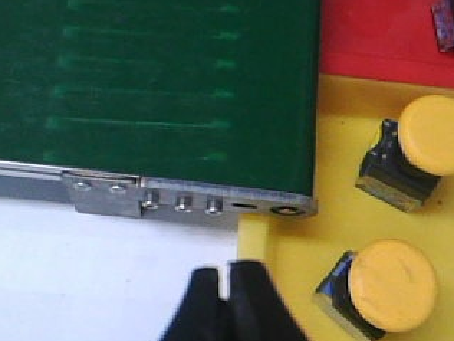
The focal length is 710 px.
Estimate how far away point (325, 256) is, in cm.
37.4
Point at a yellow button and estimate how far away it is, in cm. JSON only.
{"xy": [438, 130], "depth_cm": 31.9}
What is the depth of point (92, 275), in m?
0.361
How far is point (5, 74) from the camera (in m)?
0.316
